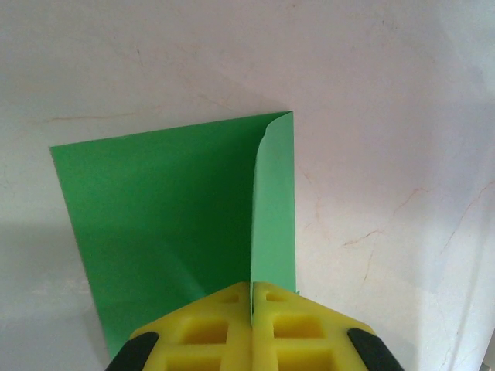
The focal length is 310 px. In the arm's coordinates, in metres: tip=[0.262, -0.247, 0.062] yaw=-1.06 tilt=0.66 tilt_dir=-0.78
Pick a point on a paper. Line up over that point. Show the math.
Paper: at (162, 208)
Spot straight below the gripper: (190, 246)
Offset right in the picture ≈ -0.010 m
Offset up in the picture ≈ 0.019 m
Picture right, in the arm's axes = (cos(yaw), sin(yaw)) = (cos(-1.06), sin(-1.06)) = (0.489, -0.872)
Picture up, in the arm's axes = (-sin(yaw), cos(yaw)) = (0.872, 0.489)
Move = offset right · picture right + offset up · picture up = -0.010 · (0.489, -0.872) + 0.019 · (0.872, 0.489) = (0.012, 0.018) m
Target = tip + move = (0.262, -0.247) + (0.012, 0.018) = (0.274, -0.229) m
Distance to move = √(0.012² + 0.018²) = 0.022 m
Lined up already (within 0.02 m)? 0.022 ≥ 0.02, so no
